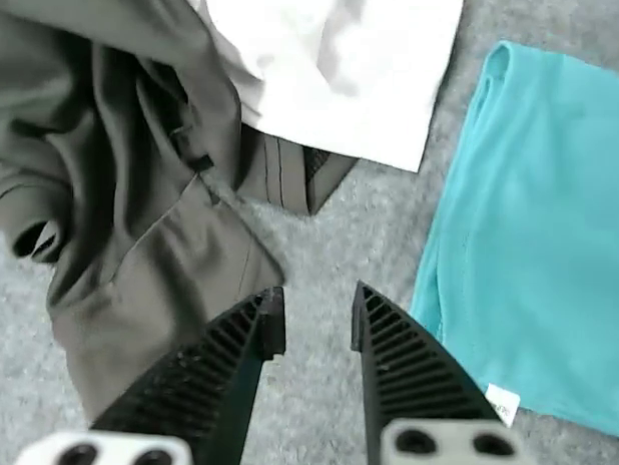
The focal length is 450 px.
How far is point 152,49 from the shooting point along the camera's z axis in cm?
15.2

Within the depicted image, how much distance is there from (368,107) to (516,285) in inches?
3.64

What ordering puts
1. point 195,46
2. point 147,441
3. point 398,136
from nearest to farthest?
point 147,441 → point 195,46 → point 398,136

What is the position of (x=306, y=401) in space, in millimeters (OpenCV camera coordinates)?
(-1, 78, 212)

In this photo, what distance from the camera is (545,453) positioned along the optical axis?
0.206 meters

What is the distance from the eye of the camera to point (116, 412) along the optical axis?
8.4 centimetres

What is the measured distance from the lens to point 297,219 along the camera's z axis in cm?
20.3

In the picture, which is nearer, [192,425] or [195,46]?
[192,425]

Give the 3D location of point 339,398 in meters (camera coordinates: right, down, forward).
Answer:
(0.013, 0.076, 0.211)

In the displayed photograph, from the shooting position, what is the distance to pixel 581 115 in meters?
0.176

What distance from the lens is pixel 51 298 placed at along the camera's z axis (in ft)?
0.605

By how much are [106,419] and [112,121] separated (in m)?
0.128

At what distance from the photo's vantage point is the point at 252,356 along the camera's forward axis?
111mm

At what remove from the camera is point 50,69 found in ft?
0.536

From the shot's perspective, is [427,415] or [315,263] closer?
[427,415]

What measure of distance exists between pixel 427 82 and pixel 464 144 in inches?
1.17

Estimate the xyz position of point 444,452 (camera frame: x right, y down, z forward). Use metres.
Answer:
(0.021, 0.035, 0.073)

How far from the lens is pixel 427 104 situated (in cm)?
18.6

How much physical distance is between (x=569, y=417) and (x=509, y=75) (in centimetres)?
13.8

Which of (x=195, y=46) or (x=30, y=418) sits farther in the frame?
(x=30, y=418)

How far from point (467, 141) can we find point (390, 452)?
14.3 cm

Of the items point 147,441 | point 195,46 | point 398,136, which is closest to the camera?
point 147,441

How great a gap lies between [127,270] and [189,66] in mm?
84
